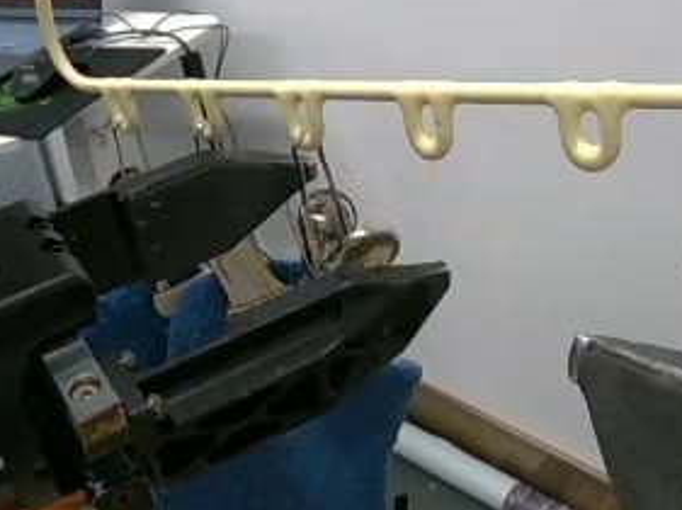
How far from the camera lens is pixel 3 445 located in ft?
0.58

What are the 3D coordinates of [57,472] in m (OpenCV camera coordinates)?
(-0.057, 0.044, 0.185)

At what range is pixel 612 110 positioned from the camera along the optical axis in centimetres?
18.1

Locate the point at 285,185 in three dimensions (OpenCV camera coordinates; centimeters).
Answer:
(-1.4, -1.6, 23.0)

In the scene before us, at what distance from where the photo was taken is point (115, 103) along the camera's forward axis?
0.856 feet

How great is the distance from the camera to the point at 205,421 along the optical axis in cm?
19.5

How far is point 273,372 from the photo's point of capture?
0.20 m

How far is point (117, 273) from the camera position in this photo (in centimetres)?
22.3

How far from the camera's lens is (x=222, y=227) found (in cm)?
22.4

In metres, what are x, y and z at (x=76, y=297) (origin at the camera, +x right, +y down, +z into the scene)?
(-0.050, 0.008, 0.176)

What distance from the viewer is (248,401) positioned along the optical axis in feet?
0.66

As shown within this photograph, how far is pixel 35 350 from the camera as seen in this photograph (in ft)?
0.57
